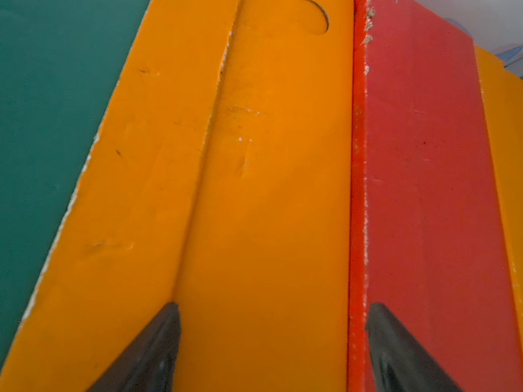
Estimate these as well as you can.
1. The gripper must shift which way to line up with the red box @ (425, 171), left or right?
right
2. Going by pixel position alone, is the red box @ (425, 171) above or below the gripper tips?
In the photo, the red box @ (425, 171) is above the gripper tips.
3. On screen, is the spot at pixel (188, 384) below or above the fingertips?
The spot at pixel (188, 384) appears below the fingertips in the frame.
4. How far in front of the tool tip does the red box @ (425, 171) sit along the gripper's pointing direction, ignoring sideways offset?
Close to 8.0cm.
